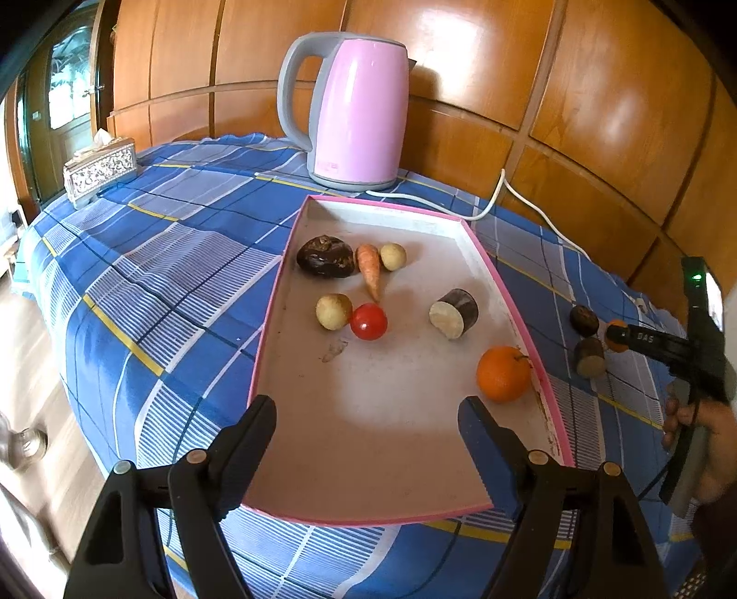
To reach the pink kettle, which is stationary, would the orange at (505, 369) move closer to the camera or farther from the camera?
Farther

The carrot doesn't move. Which way, right or left, does the orange at (505, 369) need to travel in the image to reach it?
Left

Relative to the carrot at (367, 254), where is the red tomato at (369, 321) along the camera's left/right, up/down and forward/back axes?
Right 0.1 centimetres, down 5.8 centimetres, back 5.5 centimetres

Which direction, right or left, gets the orange at (505, 369) over to the pink kettle?
Left

